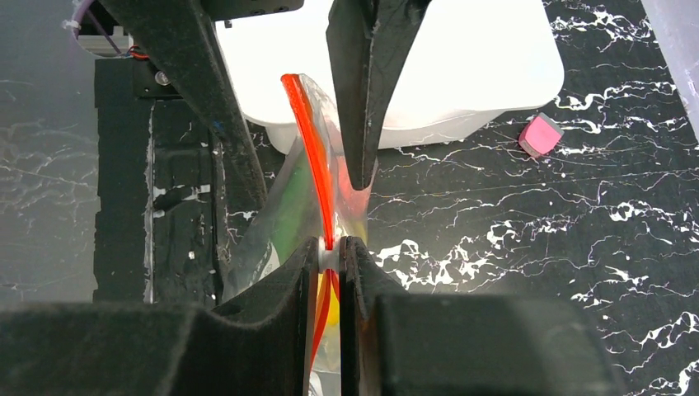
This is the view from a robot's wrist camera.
Checking the surface at [116, 110] against the surface at [521, 78], the farther from the camera turns out to be the surface at [116, 110].
The surface at [201, 148] sits 41 centimeters from the camera.
The real-world distance between the surface at [521, 78] and the surface at [14, 270] is approximately 53 centimeters.
By my estimate, the surface at [475, 259] is 43 centimeters from the camera.
Going straight from the surface at [116, 110] to the surface at [201, 148] covers 10 centimeters.
The straight-line distance between the surface at [475, 259] and the surface at [218, 172] is 32 centimeters.
